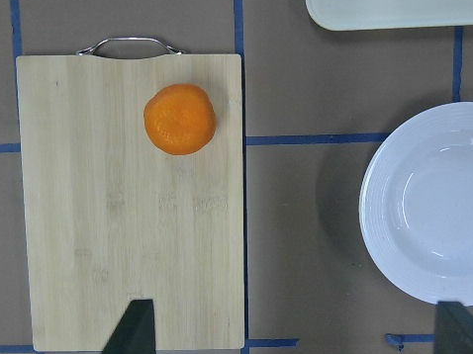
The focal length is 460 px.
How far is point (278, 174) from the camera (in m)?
0.517
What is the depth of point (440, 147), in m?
0.499
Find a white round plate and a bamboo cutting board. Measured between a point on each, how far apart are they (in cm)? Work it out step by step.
White round plate: at (460, 203), depth: about 51.8 cm
Bamboo cutting board: at (132, 209), depth: about 50.7 cm
Offset across the image: about 36.8 cm
Depth offset = 51.8 - 50.7 = 1.1 cm
Total distance = sqrt(offset across the image^2 + depth offset^2) = sqrt(36.8^2 + 1.1^2) = 36.8 cm
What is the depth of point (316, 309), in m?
0.533
